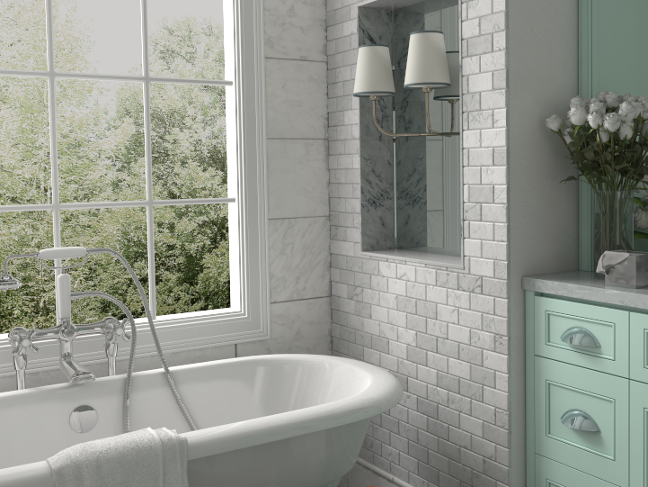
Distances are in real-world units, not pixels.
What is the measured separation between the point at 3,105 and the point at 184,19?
2.12m

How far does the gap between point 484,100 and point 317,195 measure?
1.16 m

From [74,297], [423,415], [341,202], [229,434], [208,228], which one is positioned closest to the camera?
[229,434]

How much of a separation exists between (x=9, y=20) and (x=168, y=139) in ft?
6.37

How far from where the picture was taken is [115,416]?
3043 mm

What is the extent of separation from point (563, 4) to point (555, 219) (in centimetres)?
78

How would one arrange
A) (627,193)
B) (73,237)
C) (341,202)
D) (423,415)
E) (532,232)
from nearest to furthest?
(627,193) < (532,232) < (423,415) < (341,202) < (73,237)

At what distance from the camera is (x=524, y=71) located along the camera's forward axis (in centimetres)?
277

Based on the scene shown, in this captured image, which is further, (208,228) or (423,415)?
(208,228)

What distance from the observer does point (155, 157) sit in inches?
338

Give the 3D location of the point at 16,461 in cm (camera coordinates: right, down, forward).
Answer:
(-107, 76, 286)

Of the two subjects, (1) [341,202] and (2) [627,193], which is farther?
(1) [341,202]

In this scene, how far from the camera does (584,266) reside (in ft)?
9.64

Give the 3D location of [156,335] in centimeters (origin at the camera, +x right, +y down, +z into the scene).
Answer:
(-65, 36, 317)

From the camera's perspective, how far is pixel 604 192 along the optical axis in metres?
2.67

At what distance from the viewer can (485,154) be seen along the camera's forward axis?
2.84 metres

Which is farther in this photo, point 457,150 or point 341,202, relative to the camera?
point 341,202

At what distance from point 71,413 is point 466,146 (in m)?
1.75

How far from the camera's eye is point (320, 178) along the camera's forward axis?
3768 mm

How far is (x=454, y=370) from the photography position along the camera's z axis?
3073mm

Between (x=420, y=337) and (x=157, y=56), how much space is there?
6.19m

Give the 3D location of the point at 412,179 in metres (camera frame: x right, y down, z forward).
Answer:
(0.40, -0.28, 3.52)

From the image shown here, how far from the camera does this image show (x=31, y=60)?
25.9 feet
